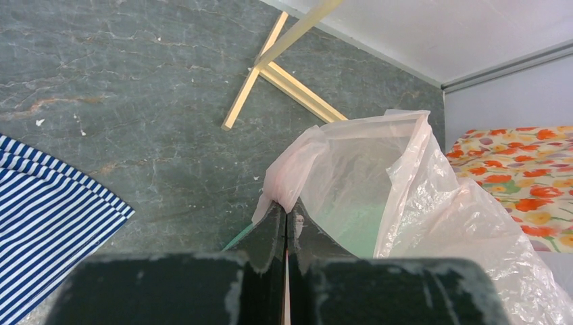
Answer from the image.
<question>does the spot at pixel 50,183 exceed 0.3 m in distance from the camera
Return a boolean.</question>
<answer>true</answer>
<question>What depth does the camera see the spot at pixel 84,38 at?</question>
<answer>0.410 m</answer>
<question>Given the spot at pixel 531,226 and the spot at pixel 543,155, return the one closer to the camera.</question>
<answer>the spot at pixel 531,226</answer>
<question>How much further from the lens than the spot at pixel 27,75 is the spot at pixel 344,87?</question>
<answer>0.295 m</answer>
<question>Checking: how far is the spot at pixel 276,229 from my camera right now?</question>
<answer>0.098 m</answer>
